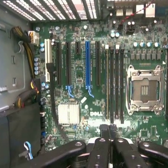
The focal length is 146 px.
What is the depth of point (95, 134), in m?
0.312
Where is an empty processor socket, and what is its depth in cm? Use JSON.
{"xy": [144, 88], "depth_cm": 29.7}
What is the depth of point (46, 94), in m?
0.313
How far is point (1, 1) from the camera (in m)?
0.206
